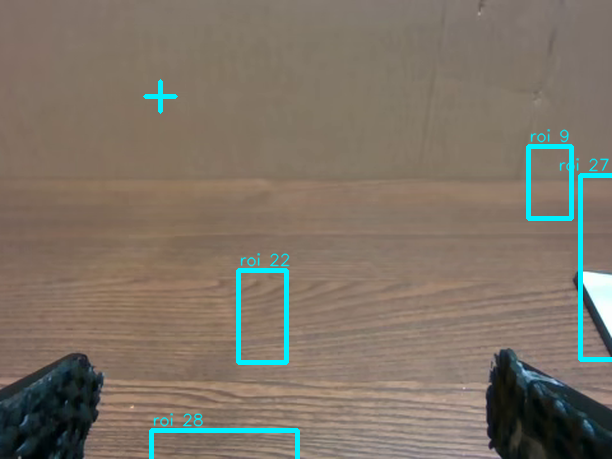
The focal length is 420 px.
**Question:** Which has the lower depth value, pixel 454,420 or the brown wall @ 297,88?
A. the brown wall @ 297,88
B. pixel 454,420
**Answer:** B

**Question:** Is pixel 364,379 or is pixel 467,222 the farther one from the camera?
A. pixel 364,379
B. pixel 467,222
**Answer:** B

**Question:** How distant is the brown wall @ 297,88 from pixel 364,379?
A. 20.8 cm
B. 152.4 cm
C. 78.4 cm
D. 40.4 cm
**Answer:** D

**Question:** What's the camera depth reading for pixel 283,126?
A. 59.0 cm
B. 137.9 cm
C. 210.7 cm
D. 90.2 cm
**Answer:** A

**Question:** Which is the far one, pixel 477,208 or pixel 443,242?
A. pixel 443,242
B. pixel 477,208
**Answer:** B

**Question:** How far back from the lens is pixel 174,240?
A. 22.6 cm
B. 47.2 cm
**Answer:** B

